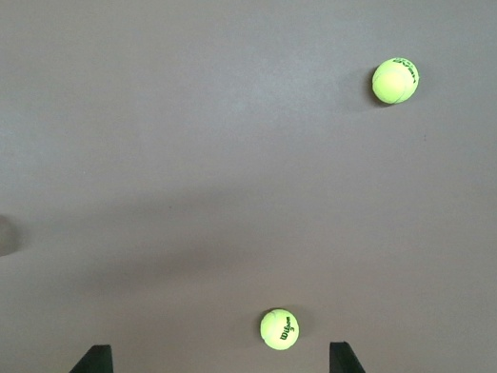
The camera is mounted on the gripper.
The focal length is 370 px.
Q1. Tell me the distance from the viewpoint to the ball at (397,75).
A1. 55.2 cm.

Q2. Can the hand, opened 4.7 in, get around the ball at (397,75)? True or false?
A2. True.

